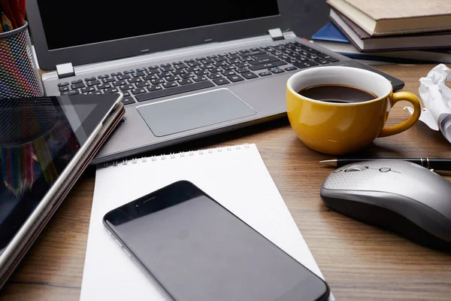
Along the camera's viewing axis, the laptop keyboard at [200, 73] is 0.70m out.
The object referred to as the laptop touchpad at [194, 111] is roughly 0.11m long.
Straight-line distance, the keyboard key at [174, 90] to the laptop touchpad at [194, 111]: 0.06m.
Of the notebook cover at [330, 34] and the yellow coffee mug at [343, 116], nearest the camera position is the yellow coffee mug.
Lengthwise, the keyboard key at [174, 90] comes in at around 0.09m.
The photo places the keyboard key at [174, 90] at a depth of 0.66m.
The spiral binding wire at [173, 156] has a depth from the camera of 0.57m.
